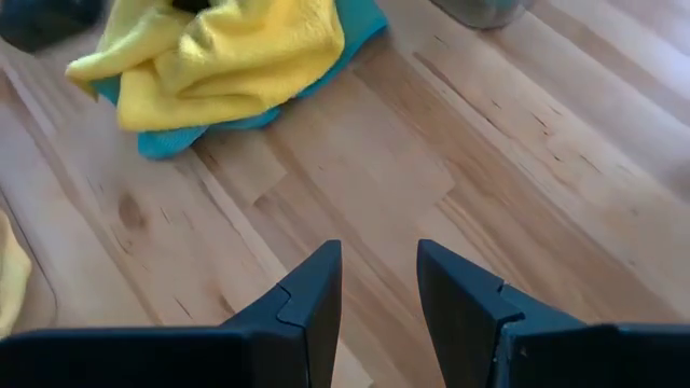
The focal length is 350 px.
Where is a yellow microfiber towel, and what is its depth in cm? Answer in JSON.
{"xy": [214, 65], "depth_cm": 19.9}
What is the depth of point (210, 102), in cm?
22.0
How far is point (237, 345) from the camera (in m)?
0.035
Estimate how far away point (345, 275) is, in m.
0.236
